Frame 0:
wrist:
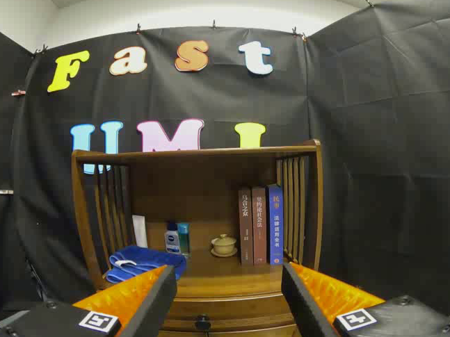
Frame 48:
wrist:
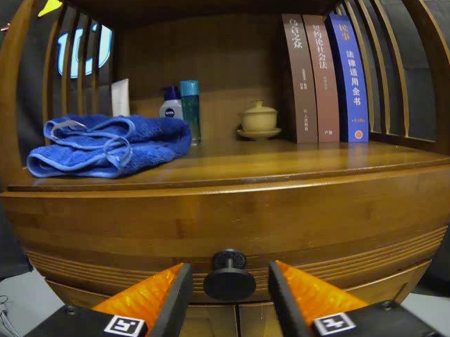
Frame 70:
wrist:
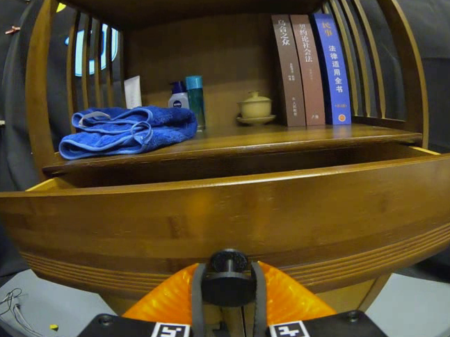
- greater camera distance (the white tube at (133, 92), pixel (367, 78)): The white tube at (133, 92).
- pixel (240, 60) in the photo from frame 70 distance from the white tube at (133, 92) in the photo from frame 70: 279 mm.
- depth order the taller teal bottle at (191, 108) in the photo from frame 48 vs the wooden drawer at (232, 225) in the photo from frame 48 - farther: The taller teal bottle.
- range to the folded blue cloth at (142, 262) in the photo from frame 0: 526 mm.
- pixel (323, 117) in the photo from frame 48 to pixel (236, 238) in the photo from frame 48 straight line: 272 mm.
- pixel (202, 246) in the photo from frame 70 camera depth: 148 mm.
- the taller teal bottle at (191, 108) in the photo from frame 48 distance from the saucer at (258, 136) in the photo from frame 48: 143 mm.
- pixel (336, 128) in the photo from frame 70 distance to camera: 318 mm.
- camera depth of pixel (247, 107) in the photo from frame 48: 490 mm.
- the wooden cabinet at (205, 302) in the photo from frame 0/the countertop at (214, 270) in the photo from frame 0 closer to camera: The wooden cabinet.
